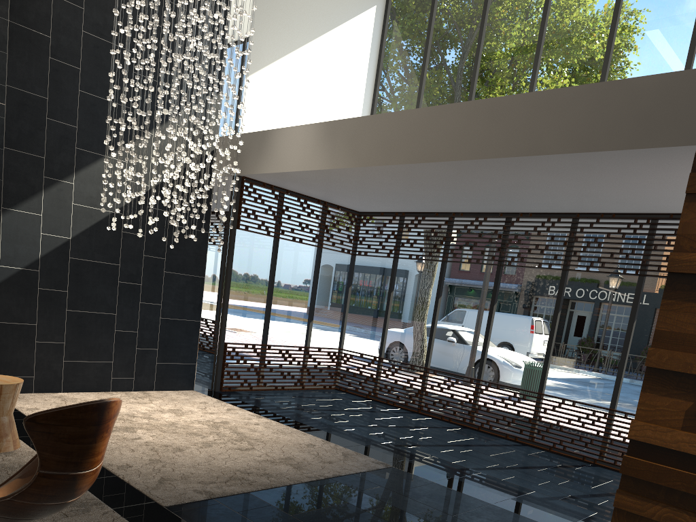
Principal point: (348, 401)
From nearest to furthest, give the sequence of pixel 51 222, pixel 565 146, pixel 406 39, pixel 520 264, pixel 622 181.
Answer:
1. pixel 565 146
2. pixel 622 181
3. pixel 51 222
4. pixel 520 264
5. pixel 406 39

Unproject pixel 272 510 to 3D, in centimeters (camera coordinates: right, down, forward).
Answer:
(-51, 73, 396)

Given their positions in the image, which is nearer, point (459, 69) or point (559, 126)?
point (559, 126)

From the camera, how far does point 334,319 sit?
9.29 meters

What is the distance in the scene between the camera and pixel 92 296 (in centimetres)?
650

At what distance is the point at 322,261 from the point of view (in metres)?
8.84

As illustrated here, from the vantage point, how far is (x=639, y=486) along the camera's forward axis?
1500 millimetres

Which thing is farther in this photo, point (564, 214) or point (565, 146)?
point (564, 214)

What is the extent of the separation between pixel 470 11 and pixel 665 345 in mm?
8040

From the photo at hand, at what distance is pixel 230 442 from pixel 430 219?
464 centimetres

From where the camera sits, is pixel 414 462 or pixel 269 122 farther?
pixel 269 122

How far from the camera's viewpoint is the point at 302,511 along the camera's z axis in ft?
13.2

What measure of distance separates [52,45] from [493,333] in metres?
5.74

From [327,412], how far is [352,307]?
7.84 ft

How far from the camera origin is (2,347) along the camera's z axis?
5970 mm

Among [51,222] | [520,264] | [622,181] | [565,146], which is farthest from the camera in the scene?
[520,264]

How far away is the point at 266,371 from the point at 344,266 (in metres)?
2.17

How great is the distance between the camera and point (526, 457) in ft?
21.8

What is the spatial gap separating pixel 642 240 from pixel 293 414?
4366 millimetres

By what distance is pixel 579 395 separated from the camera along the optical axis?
6.87 m

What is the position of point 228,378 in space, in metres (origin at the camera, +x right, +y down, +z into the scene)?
(-1.63, -0.32, 7.97)

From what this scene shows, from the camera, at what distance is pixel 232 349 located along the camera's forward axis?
7.94 meters

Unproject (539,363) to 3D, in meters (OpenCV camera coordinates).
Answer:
(2.35, -0.46, 7.19)
